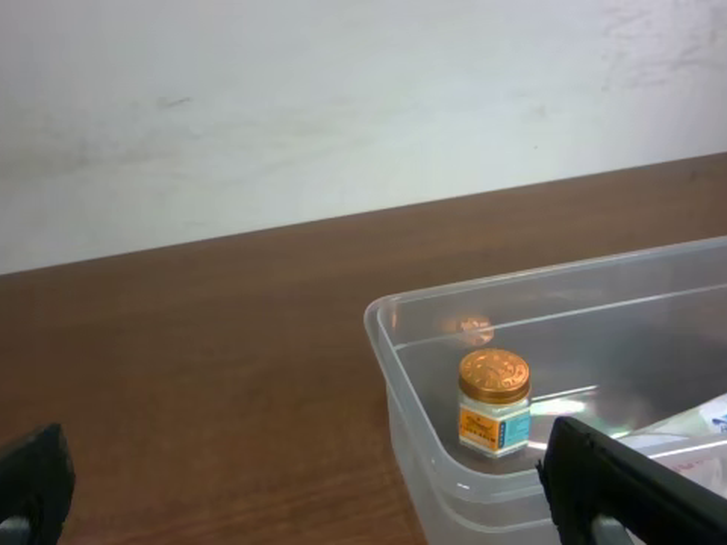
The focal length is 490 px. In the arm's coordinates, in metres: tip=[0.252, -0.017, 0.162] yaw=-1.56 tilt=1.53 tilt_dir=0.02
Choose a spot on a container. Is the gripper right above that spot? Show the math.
Container: pixel (635, 327)
Where the gripper would land: below the picture
Error right in the picture ≈ 0.197 m
Error up in the picture ≈ 0.194 m
Picture right, in the arm's axes = (cos(yaw), sin(yaw)) = (cos(-1.56), sin(-1.56)) = (0.011, -1.000)
Picture up, in the arm's axes = (-sin(yaw), cos(yaw)) = (1.000, 0.011)
Move = error right × picture right + error up × picture up = 0.197 × (0.011, -1.000) + 0.194 × (1.000, 0.011) = (0.196, -0.195) m
New position = tip + move = (0.252, -0.017) + (0.196, -0.195) = (0.448, -0.212) m
Distance to move = √(0.196² + (-0.195)²) = 0.276 m
Lined up (within 0.02 m)? 0.276 ≥ 0.02, so no
